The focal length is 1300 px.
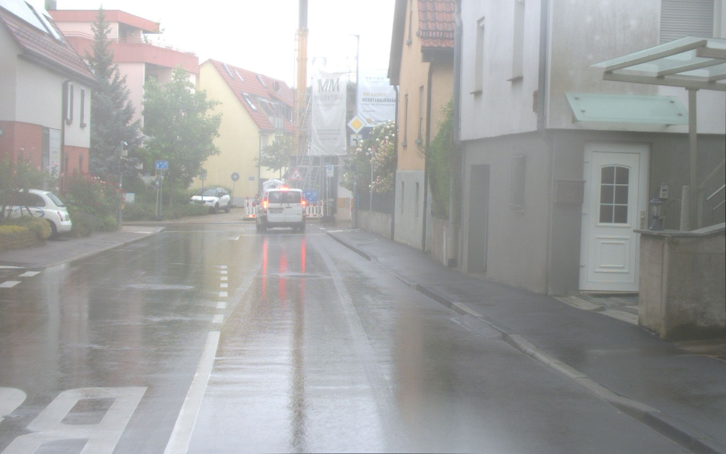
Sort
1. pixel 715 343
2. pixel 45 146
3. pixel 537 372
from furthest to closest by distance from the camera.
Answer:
1. pixel 45 146
2. pixel 715 343
3. pixel 537 372

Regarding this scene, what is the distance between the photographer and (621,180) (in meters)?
18.3

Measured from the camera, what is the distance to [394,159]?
1680 inches

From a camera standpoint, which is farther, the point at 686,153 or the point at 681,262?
the point at 686,153

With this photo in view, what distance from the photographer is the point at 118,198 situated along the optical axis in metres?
51.7

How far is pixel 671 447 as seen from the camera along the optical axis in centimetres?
793

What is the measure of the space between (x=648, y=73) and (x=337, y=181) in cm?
5851

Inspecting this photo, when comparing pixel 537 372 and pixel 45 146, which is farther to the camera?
pixel 45 146

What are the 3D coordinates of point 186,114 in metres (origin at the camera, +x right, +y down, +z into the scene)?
(-10.09, -6.23, 74.97)

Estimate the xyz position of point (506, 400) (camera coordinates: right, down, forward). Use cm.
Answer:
(110, 132, 974)

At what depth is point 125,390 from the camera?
999 centimetres

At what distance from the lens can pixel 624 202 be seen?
1815 cm

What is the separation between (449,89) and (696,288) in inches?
772

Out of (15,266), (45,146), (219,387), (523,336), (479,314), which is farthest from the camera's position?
(45,146)

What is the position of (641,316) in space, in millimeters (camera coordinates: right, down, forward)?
(3221, 1066, 14841)

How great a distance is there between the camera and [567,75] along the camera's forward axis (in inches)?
700

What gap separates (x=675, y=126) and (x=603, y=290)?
2461 mm

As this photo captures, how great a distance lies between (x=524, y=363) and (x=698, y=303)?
6.59 feet

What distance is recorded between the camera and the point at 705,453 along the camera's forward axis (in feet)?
25.1

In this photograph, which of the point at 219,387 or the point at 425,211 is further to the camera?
the point at 425,211

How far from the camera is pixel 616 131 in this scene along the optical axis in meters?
18.0

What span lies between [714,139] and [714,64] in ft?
11.0

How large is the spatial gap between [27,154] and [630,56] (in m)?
28.8
